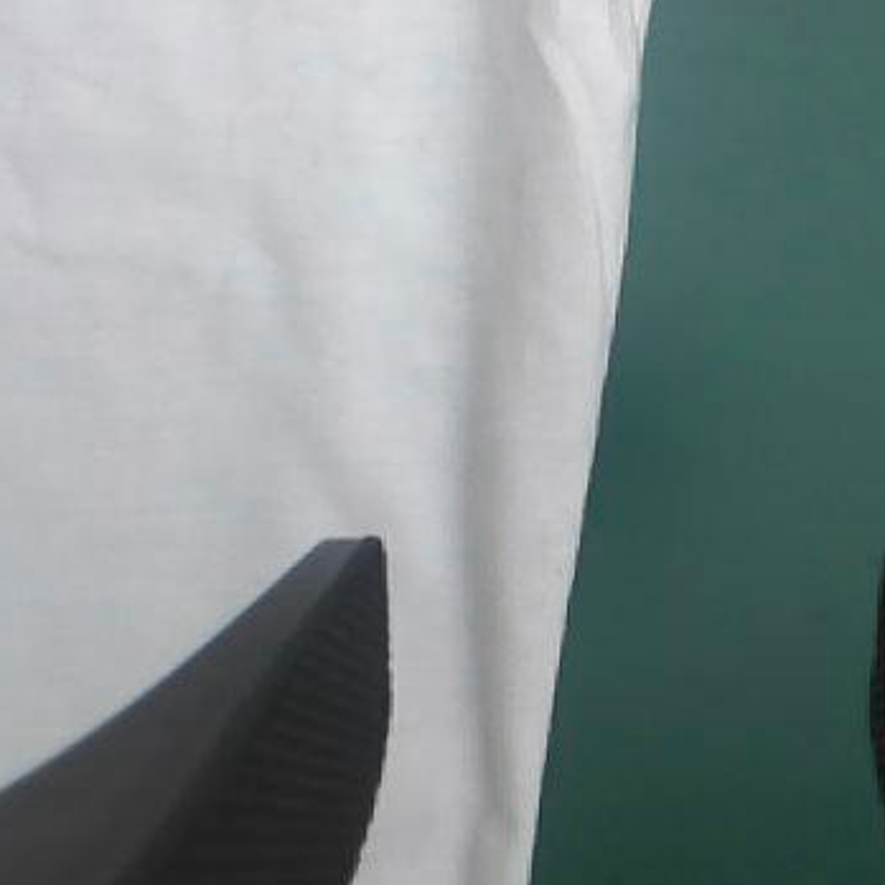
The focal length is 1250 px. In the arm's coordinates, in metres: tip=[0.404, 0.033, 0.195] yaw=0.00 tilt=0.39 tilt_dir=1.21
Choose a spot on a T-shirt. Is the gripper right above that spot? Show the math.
T-shirt: pixel (225, 62)
Where the gripper would land: (542, 480)
Gap right in the image: about -0.056 m
Gap up in the image: about 0.072 m
Image right, in the arm's axes = (cos(yaw), sin(yaw)) = (cos(0.00), sin(0.00)) = (1.000, 0.000)
Image up, in the arm's axes = (-sin(yaw), cos(yaw)) = (0.000, 1.000)
Move = gap right * image right + gap up * image up = -0.056 * (1.000, 0.000) + 0.072 * (0.000, 1.000) = (-0.056, 0.072) m
New position = tip + move = (0.404, 0.033) + (-0.056, 0.072) = (0.348, 0.105) m
Length of the move = sqrt((-0.056)^2 + 0.072^2) = 0.091 m
Lined up (within 0.02 m)? 0.091 >= 0.02, so no
